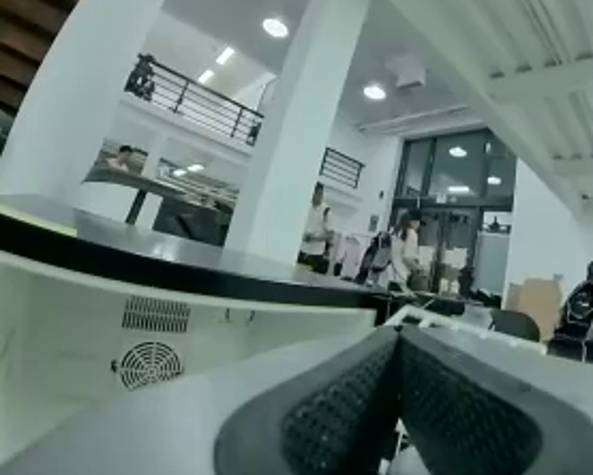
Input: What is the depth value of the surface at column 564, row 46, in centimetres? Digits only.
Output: 141.5
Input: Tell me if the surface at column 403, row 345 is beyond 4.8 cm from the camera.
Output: yes
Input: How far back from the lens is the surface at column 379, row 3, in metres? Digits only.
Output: 1.502
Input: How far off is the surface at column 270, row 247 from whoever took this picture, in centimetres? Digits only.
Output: 122.8
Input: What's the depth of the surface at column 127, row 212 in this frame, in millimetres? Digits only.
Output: 1397
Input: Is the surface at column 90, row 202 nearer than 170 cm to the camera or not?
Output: yes
